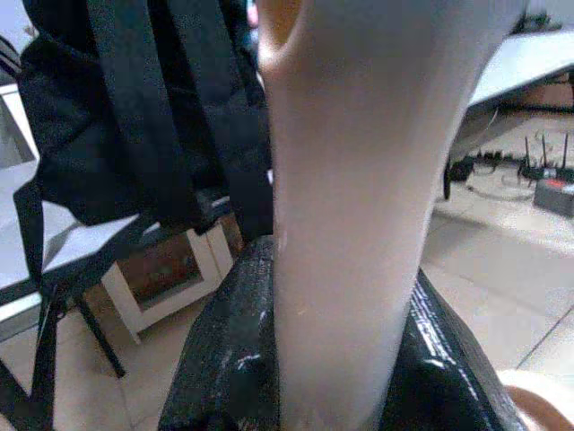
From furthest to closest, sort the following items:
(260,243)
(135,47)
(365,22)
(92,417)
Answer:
(92,417) > (135,47) > (260,243) > (365,22)

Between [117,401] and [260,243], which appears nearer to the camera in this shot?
[260,243]

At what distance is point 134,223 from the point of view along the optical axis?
1.309 ft

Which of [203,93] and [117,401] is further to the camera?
[117,401]

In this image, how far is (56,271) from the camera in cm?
35.3

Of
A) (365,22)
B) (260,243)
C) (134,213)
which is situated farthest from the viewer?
(134,213)

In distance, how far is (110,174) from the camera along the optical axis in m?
0.383

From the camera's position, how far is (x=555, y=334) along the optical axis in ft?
3.015

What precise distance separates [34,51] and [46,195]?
141mm

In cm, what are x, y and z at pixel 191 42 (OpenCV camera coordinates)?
(-7.8, -13.5, 29.0)

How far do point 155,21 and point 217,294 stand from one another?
0.287 m

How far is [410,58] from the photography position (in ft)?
0.164

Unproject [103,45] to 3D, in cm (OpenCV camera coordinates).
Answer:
(-13.5, -12.2, 26.5)

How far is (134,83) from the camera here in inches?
10.83

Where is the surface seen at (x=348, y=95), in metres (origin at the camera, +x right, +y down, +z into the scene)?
(0.008, -0.017, 0.052)

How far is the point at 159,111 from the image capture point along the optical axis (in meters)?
0.286

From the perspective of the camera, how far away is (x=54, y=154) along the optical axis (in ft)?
1.231

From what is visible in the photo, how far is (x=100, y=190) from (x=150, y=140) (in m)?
0.138

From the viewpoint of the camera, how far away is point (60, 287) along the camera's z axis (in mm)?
360

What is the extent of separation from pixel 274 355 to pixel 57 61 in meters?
0.385

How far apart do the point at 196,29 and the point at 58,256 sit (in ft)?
0.855

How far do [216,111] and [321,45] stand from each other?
27.4 centimetres

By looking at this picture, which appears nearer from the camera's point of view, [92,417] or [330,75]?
[330,75]
